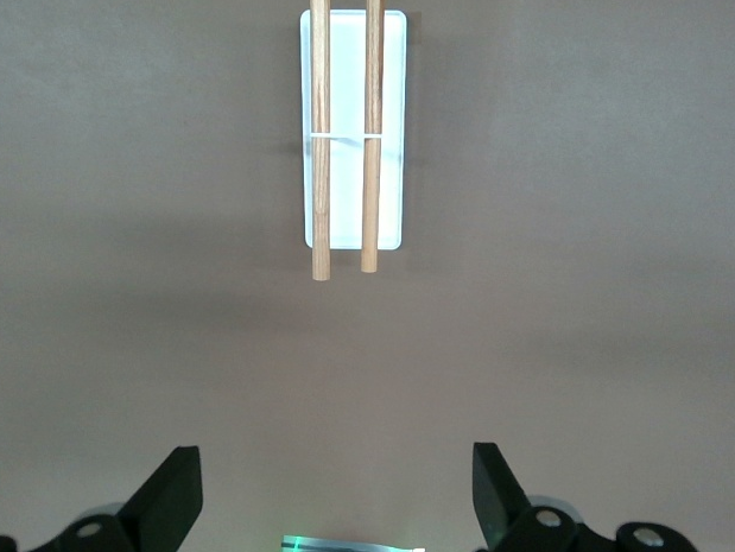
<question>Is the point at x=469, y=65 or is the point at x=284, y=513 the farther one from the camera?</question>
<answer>In terms of distance to the camera, between the point at x=469, y=65 and the point at x=284, y=513 the larger belongs to the point at x=284, y=513.</answer>
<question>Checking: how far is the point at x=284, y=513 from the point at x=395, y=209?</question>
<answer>The Euclidean distance from the point at x=284, y=513 to the point at x=395, y=209 measures 0.431 m.</answer>
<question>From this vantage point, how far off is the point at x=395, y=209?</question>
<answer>The image puts the point at x=395, y=209 at a depth of 0.494 m.</answer>
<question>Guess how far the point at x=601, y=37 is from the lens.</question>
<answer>The z-distance from the camera to the point at x=601, y=37 is 0.456 m.</answer>
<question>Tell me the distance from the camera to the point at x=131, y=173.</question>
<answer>Seen from the camera, the point at x=131, y=173 lies at a depth of 0.501 m.</answer>
